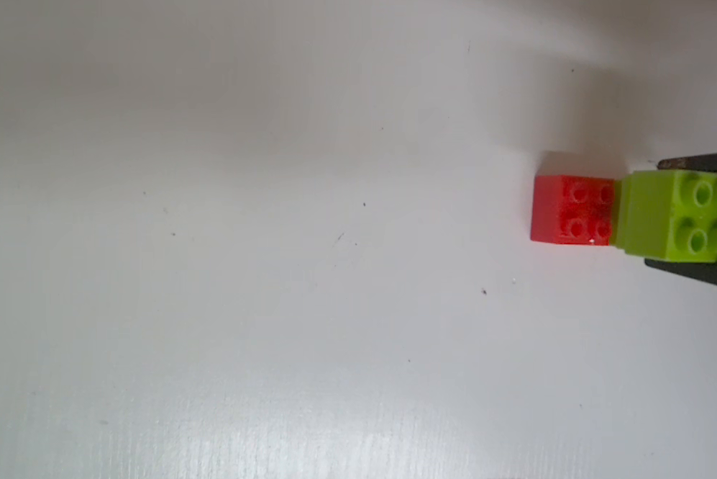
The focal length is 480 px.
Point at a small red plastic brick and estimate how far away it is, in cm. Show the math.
Position in the image: (572, 203)
Opposite edges: (533, 208), (612, 212)
Apparent size = sqrt((612 - 533)**2 + (212 - 208)**2) = 79 px
Actual size ~ 3.8 cm
Distance = focal length * actual size / apparent size = 480 * 3.8 / 79 = 23.1 cm
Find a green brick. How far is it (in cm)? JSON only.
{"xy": [677, 207], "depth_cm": 20.7}
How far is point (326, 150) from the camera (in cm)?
21.8
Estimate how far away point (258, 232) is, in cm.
21.2
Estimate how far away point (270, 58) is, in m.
0.21
